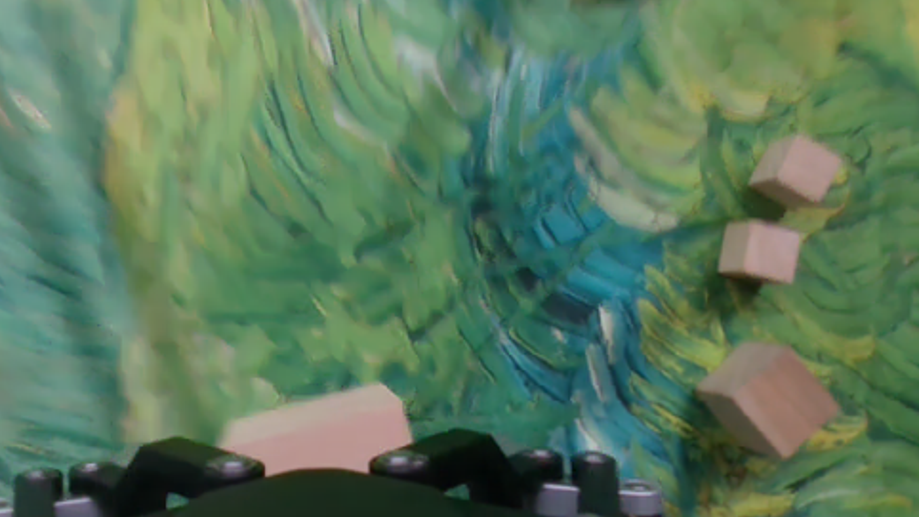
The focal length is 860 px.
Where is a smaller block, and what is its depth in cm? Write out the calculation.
Pixel: (797, 165)
Edge pixels: (780, 203), (811, 141)
Size in the image = √((811 − 780)² + (203 − 141)²) = 69 px
True size ≈ 2.6 cm
Depth = focal length × true size ÷ size in the image = 860 × 2.6 ÷ 69 = 32.4 cm
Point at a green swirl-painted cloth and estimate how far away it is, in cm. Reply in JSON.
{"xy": [273, 144], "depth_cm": 33.6}
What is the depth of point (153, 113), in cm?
33.4
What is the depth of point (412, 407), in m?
0.331
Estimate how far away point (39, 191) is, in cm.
32.8
